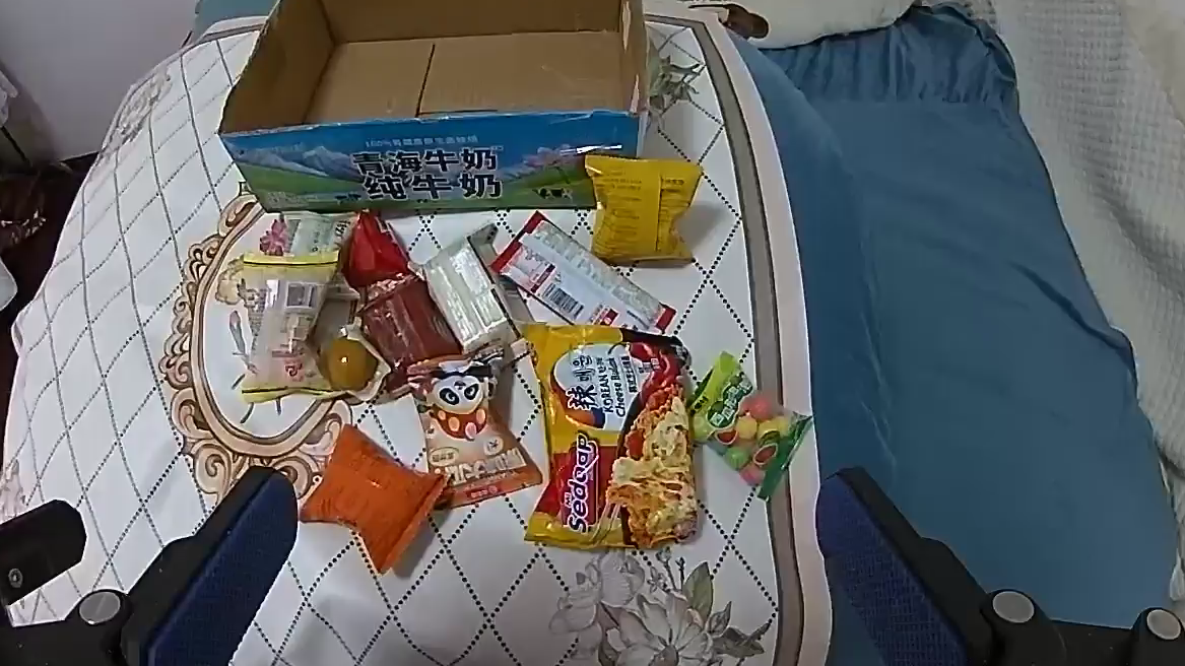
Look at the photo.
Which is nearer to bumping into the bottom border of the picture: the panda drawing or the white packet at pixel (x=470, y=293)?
the panda drawing
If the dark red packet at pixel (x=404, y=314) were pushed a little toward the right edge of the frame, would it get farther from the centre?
no
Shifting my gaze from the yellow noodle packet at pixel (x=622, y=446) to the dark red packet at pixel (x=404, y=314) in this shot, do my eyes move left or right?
left
